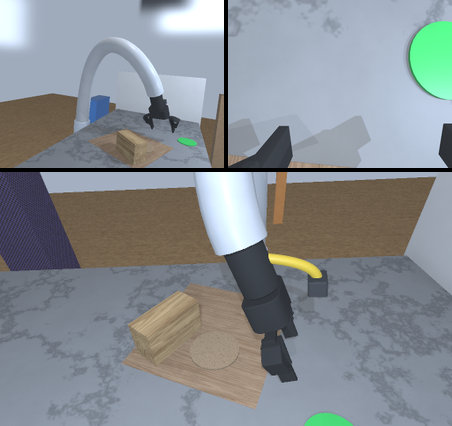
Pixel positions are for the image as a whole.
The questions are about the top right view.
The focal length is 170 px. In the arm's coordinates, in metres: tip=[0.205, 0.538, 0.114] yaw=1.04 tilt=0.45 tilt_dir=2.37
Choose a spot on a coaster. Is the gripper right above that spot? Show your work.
Coaster: pixel (447, 60)
Spot straight below the gripper: (354, 129)
Error right in the picture ~ 0.098 m
Error up in the picture ~ 0.068 m
Picture right, in the arm's axes = (cos(yaw), sin(yaw)) = (cos(1.04), sin(1.04)) = (0.506, 0.862)
Picture up, in the arm's axes = (-sin(yaw), cos(yaw)) = (-0.862, 0.506)
Move = error right * picture right + error up * picture up = 0.098 * (0.506, 0.862) + 0.068 * (-0.862, 0.506) = (-0.009, 0.119) m
New position = tip + move = (0.205, 0.538) + (-0.009, 0.119) = (0.196, 0.657) m
Distance to move = sqrt((-0.009)**2 + 0.119**2) = 0.119 m
Lined up (within 0.02 m)? 0.119 >= 0.02, so no
